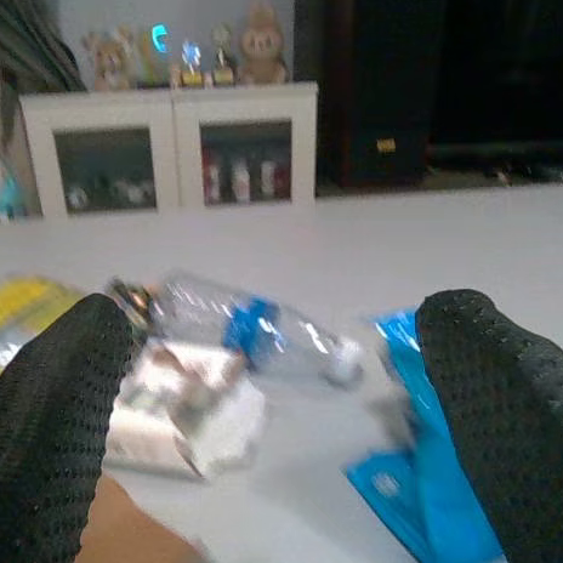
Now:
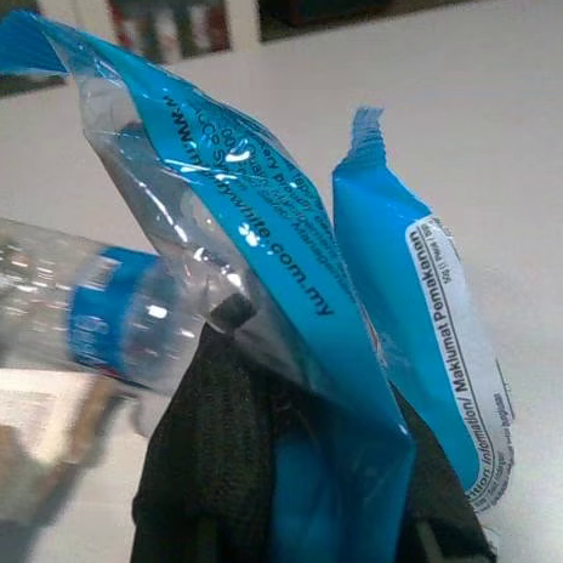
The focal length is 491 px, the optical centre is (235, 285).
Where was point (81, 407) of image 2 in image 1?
[228, 364]
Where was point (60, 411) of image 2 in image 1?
[217, 365]
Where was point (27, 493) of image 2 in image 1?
[201, 398]
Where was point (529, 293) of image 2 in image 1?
hidden
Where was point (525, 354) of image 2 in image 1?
hidden
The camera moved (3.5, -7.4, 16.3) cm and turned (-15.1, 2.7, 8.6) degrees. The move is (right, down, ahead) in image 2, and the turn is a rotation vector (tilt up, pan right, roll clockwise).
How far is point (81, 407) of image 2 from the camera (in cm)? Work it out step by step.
Match in image 1: (228, 364)
Lens distortion: small
Without the rotation = (228, 364) rotated by (15.1, -2.7, -8.6) degrees = (207, 236)
Parallax in y = 236 - 407 = -171 px
Pixels from centre = 236 - 285 = -49 px
Depth = (focal length * move down - pixels from centre * move ahead) / parallax = (491 * (-7.4) - (-49) * 16.3) / (-171) = (-3633.4 - (-798.7)) / (-171) = -2834.7 / (-171) = 16.6 cm
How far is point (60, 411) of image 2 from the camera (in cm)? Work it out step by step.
Match in image 1: (217, 365)
Lens distortion: small
Without the rotation = (217, 365) rotated by (15.1, -2.7, -8.6) degrees = (196, 239)
Parallax in y = 239 - 411 = -172 px
Pixels from centre = 239 - 285 = -46 px
Depth = (focal length * move down - pixels from centre * move ahead) / parallax = (491 * (-7.4) - (-46) * 16.3) / (-172) = (-3633.4 - (-749.8)) / (-172) = -2883.6 / (-172) = 16.8 cm
